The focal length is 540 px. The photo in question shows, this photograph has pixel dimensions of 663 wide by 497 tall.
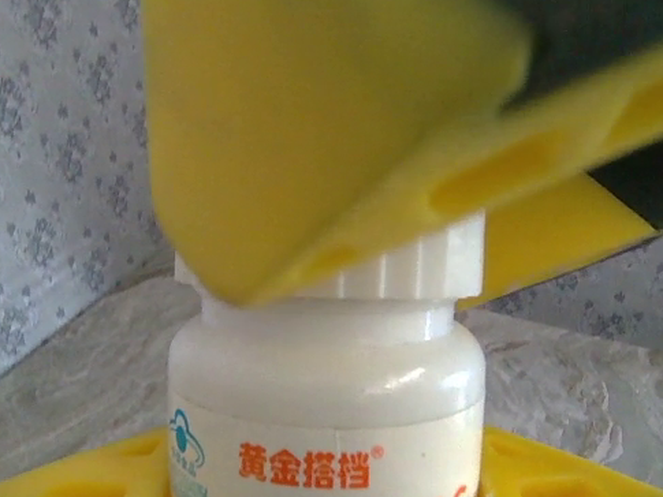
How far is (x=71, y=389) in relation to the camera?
471mm

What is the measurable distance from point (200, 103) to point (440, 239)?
32 mm

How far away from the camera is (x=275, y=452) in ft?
0.186

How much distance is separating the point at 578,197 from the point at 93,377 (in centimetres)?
48.0

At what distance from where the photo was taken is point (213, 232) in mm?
47

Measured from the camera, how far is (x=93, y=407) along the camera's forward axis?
1.493ft

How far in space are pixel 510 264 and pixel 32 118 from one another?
479mm

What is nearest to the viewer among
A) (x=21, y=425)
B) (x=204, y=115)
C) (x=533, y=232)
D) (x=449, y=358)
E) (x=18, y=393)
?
(x=204, y=115)

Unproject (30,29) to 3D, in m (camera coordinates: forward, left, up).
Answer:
(0.446, 0.257, 0.187)

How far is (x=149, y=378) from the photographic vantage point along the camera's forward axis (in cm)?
48.9

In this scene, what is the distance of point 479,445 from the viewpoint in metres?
0.072

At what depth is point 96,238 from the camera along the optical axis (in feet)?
1.884

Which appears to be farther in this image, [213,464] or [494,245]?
[494,245]

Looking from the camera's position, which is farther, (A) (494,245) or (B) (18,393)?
(B) (18,393)

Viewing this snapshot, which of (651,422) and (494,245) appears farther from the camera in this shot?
(651,422)

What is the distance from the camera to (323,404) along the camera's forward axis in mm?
56

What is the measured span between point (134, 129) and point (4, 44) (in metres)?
0.183

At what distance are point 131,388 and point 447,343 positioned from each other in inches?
18.52

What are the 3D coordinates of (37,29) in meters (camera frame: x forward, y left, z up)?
(0.451, 0.254, 0.190)

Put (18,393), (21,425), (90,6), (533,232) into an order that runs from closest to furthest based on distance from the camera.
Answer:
(533,232)
(21,425)
(18,393)
(90,6)

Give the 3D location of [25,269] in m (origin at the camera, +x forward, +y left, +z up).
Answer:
(0.489, 0.287, -0.020)

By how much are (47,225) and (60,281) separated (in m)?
0.063

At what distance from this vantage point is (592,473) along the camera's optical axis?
7.7 cm
